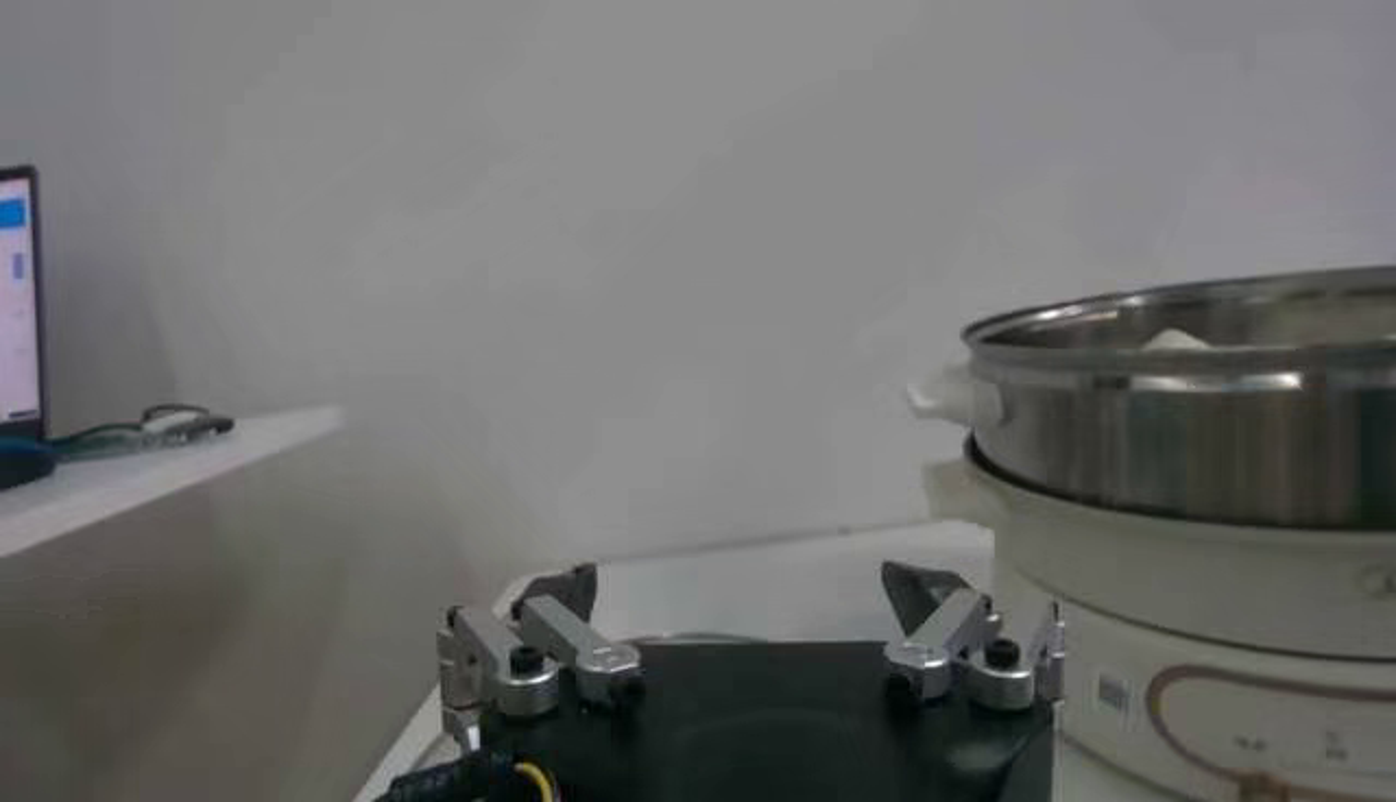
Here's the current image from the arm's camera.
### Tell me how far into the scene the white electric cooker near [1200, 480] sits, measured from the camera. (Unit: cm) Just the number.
28.2

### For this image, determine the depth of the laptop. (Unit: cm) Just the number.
60.4

